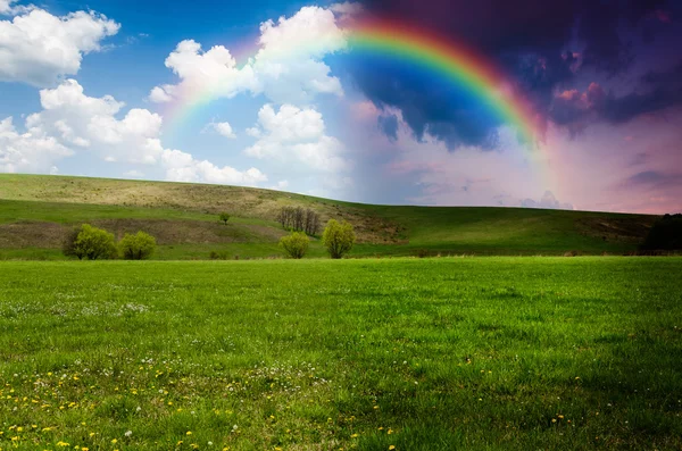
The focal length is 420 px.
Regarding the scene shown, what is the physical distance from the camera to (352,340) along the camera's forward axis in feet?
41.2

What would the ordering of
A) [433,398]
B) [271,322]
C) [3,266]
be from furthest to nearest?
[3,266]
[271,322]
[433,398]

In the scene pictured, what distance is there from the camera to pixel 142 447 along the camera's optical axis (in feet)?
21.1

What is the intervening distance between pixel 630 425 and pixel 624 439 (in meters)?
0.52

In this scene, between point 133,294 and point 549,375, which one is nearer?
point 549,375

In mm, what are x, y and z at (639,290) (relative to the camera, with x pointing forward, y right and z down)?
(21500, 15104, 3280)

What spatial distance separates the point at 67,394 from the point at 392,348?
7.48 m

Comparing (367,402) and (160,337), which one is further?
(160,337)

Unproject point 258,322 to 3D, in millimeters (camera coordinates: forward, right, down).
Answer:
(15289, -2967, 3478)

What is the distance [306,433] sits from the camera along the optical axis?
6.94 metres

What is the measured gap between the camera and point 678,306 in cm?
1692

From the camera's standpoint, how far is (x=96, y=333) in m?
13.6

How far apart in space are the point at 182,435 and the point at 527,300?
16.3 metres

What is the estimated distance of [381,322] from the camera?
49.6ft

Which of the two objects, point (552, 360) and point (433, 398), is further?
point (552, 360)

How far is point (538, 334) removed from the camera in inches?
497

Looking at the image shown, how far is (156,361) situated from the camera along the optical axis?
10.5 m

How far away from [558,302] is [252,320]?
12.8 m

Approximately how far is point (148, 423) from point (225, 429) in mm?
1413

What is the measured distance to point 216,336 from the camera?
1305 centimetres

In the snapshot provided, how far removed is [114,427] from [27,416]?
1.83m

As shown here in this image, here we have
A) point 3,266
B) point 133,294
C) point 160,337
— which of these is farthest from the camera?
point 3,266

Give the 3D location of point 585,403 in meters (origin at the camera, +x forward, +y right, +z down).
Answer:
(7.73, 4.46, 3.25)
